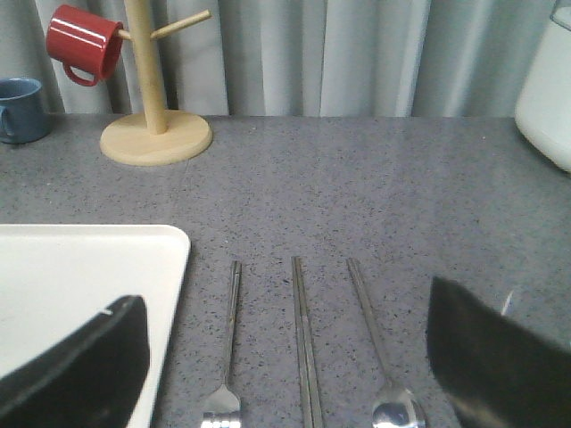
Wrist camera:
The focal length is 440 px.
**If the gripper moved a little to the left in this view, would it get closer to the spoon seen at (397, 407)?**
no

**After flipping this image so left swaps with right, is the spoon seen at (397, 407) on the right or left?**
left

